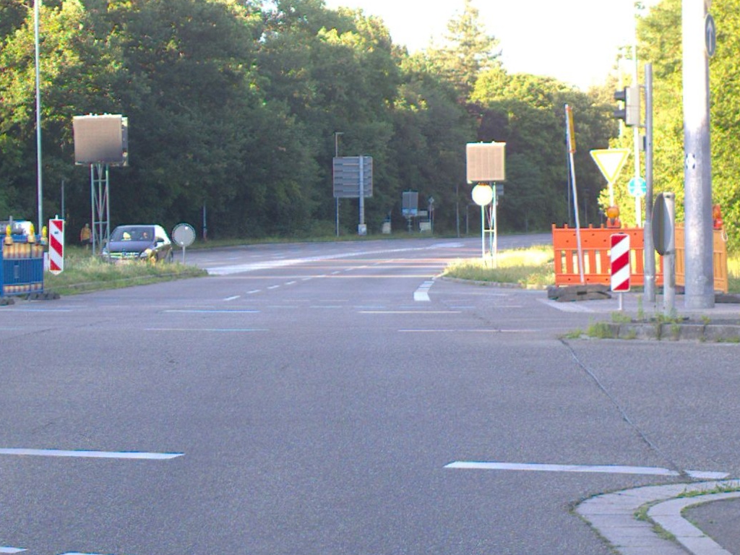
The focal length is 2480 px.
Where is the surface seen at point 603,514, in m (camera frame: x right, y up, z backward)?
(1.10, -1.11, -11.72)

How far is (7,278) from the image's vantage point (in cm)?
4279

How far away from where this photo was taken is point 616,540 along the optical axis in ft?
35.6

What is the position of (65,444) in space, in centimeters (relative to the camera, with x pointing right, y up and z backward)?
(-184, -100, -1492)

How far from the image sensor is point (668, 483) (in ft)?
41.7

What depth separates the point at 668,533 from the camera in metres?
11.0

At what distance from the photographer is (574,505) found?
11.8 m

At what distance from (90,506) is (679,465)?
3.31 metres

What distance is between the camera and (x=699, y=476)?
12.9m

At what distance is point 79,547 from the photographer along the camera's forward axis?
34.4 feet

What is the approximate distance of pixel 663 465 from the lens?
1331 cm

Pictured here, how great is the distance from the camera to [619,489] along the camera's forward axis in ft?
40.8

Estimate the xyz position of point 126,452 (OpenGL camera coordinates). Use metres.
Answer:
(-1.40, -1.00, -14.31)
